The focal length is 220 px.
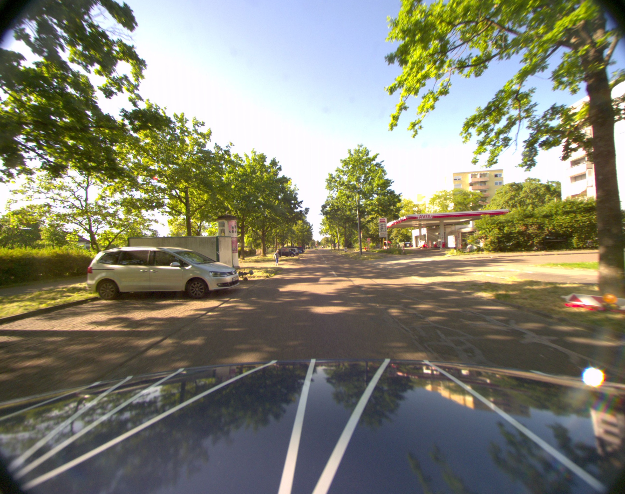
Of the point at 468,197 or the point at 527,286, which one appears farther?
the point at 468,197

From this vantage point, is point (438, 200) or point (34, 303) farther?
point (438, 200)

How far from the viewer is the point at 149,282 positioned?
23.0 ft

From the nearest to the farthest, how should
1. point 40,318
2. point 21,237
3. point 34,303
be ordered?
1. point 40,318
2. point 34,303
3. point 21,237

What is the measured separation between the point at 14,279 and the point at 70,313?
11495 millimetres

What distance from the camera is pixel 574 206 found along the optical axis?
61.2 feet

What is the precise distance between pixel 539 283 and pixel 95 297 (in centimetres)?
1519

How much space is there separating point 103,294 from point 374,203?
26695 mm

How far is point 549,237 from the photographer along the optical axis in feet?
66.6

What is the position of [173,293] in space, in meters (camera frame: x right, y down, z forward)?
(-4.47, 1.40, 6.99)

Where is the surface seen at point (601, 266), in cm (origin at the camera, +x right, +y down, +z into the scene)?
(609, 36, 464)

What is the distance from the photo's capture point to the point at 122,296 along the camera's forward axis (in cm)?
706

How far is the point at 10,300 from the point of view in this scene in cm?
805

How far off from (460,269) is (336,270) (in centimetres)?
762

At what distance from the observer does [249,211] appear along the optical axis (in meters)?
23.4

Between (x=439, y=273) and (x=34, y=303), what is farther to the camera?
(x=439, y=273)

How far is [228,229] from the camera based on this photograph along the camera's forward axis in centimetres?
1615

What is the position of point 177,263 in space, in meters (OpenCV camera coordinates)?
(-5.32, 0.56, 8.59)

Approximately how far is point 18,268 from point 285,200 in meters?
23.2

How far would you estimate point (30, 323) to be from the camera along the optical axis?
214 inches

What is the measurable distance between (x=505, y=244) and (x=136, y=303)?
25910mm

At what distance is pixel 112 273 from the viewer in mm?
7056

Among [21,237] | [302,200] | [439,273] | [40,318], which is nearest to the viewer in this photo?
[40,318]
